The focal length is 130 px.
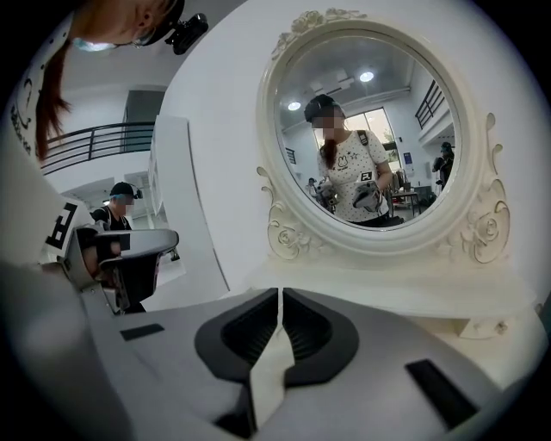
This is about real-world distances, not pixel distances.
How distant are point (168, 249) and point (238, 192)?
0.453 metres

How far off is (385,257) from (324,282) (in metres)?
0.151

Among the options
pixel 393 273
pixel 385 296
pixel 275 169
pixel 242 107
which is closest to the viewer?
pixel 385 296

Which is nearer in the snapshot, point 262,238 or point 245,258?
point 262,238

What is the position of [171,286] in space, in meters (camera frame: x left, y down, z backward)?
(0.683, 0.404, -0.652)

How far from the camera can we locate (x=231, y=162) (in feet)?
1.730

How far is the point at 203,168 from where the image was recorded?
0.712m

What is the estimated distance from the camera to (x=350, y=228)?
0.920 ft

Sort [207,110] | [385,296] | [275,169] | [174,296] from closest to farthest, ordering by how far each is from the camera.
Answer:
[385,296]
[275,169]
[207,110]
[174,296]

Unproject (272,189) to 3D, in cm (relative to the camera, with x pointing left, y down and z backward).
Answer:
(1.6, -9.8, -37.2)

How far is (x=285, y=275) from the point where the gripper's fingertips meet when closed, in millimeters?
281

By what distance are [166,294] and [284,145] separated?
1.029m

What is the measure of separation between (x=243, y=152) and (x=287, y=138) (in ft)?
0.710

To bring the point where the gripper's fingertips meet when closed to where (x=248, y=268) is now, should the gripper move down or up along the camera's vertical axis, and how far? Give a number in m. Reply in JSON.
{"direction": "down", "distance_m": 0.194}

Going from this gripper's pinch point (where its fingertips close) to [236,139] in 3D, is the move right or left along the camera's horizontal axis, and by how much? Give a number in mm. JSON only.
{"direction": "left", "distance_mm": 164}

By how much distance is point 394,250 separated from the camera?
21.6 cm

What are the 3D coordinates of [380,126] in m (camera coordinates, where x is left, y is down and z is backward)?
(-0.227, -0.216, -0.203)

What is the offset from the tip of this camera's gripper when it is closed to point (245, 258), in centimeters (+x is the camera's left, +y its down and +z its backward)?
(16.6, 13.7, -56.9)

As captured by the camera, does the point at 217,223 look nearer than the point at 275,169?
No

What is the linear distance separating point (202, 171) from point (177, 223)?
1.221 ft

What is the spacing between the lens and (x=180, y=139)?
721mm

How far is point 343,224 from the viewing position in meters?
0.293

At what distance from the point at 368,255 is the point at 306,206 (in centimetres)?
18.7

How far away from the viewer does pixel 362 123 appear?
22.8 cm

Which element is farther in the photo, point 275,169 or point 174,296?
point 174,296

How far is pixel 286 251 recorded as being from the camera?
403mm

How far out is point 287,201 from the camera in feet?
1.125
